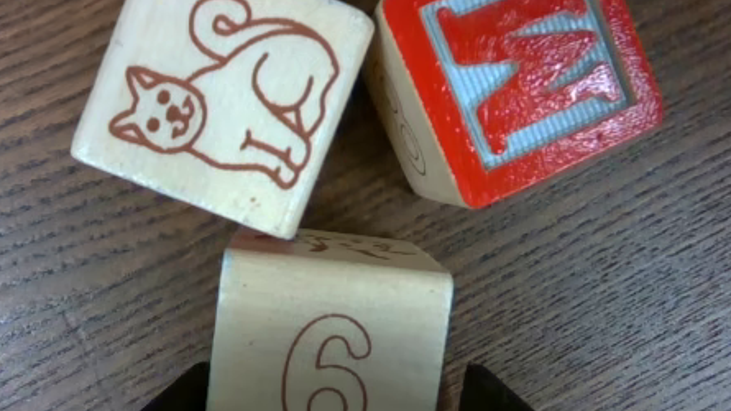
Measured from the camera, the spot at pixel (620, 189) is 10.5 centimeters away.
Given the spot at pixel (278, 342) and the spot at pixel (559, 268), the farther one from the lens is the spot at pixel (559, 268).
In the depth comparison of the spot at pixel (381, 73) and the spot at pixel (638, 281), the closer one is the spot at pixel (381, 73).
